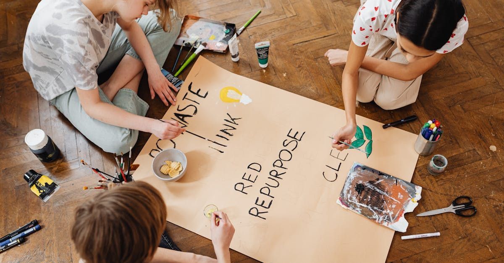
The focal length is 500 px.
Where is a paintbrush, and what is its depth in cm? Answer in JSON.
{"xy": [350, 145], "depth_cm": 178.5}
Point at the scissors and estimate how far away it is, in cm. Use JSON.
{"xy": [454, 208], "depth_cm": 171.6}
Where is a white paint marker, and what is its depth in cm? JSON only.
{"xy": [421, 235], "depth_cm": 168.7}
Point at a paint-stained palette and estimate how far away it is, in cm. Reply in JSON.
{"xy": [379, 196], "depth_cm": 172.9}
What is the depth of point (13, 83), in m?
2.059
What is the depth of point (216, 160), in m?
1.819
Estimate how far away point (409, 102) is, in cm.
189.1
